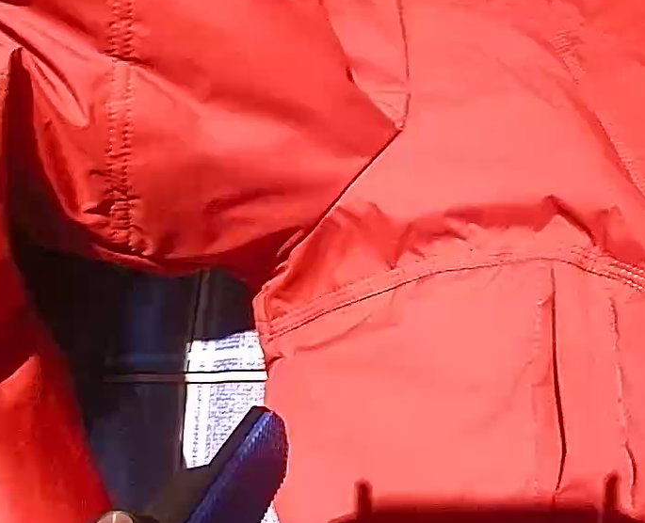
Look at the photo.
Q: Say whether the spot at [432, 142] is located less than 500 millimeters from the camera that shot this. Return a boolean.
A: true
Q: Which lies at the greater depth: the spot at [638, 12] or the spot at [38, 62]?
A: the spot at [638, 12]
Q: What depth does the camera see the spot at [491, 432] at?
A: 196 millimeters
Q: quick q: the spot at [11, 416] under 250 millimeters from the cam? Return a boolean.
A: true
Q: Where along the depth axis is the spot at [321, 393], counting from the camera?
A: 233 millimeters
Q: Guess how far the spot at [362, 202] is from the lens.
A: 237 millimeters
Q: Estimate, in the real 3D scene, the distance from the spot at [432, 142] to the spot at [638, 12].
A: 156 millimeters
